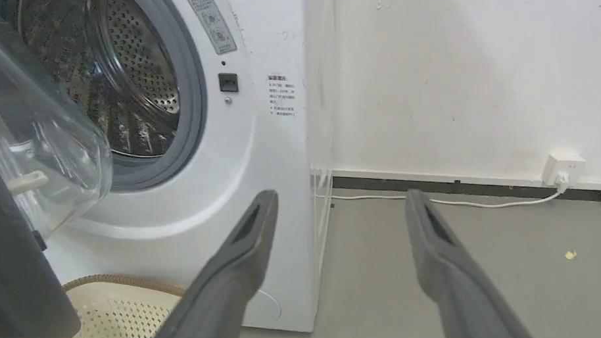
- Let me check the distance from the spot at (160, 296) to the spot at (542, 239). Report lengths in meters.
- 0.921 meters
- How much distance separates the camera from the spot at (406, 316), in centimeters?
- 63.4 centimeters
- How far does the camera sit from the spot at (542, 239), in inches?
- 31.3 inches
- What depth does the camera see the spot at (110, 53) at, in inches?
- 17.1 inches
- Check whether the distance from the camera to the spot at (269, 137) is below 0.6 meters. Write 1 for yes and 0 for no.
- 1
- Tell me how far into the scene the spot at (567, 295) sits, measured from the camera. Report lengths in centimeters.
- 64.0 centimeters
